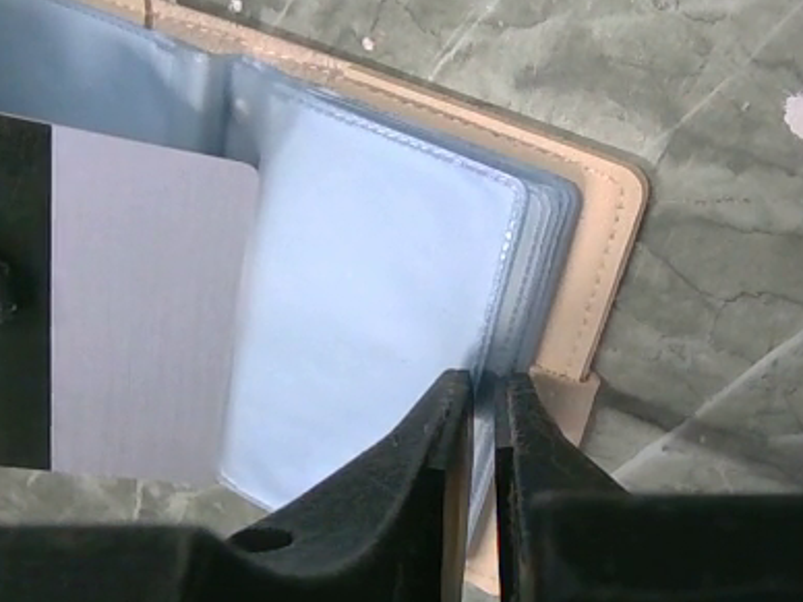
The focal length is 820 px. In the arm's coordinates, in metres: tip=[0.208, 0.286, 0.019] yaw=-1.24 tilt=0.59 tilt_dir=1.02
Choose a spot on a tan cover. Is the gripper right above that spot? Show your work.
Tan cover: at (613, 189)
Spot straight below the gripper: (523, 351)
Error right in the picture ≈ 0.016 m
Error up in the picture ≈ 0.036 m
Picture right, in the arm's axes = (cos(yaw), sin(yaw)) = (cos(-1.24), sin(-1.24)) = (0.325, -0.946)
Picture up, in the arm's axes = (-sin(yaw), cos(yaw)) = (0.946, 0.325)
Move = error right × picture right + error up × picture up = 0.016 × (0.325, -0.946) + 0.036 × (0.946, 0.325) = (0.039, -0.003) m
New position = tip + move = (0.208, 0.286) + (0.039, -0.003) = (0.247, 0.283) m
Distance to move = √(0.039² + (-0.003)²) = 0.039 m
Lined up (within 0.02 m)? 0.039 ≥ 0.02, so no
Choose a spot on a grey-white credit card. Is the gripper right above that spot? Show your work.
Grey-white credit card: at (121, 232)
Spot straight below the gripper: (523, 351)
Error right in the picture ≈ -0.073 m
Error up in the picture ≈ 0.022 m
Picture right, in the arm's axes = (cos(yaw), sin(yaw)) = (cos(-1.24), sin(-1.24)) = (0.325, -0.946)
Picture up, in the arm's axes = (-sin(yaw), cos(yaw)) = (0.946, 0.325)
Move = error right × picture right + error up × picture up = -0.073 × (0.325, -0.946) + 0.022 × (0.946, 0.325) = (-0.003, 0.076) m
New position = tip + move = (0.208, 0.286) + (-0.003, 0.076) = (0.205, 0.362) m
Distance to move = √((-0.003)² + 0.076²) = 0.076 m
Lined up (within 0.02 m)? 0.076 ≥ 0.02, so no
